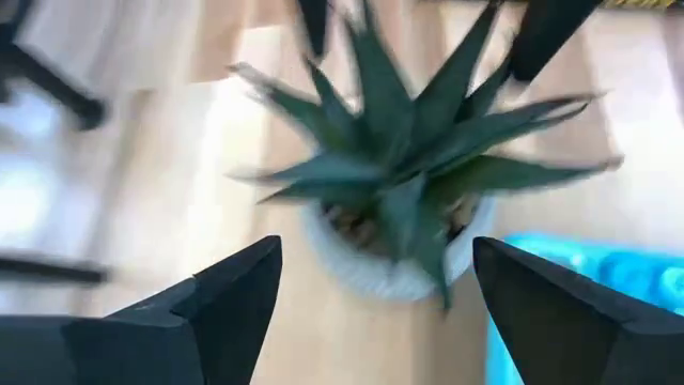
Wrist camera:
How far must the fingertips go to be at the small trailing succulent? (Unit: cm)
4.4 cm
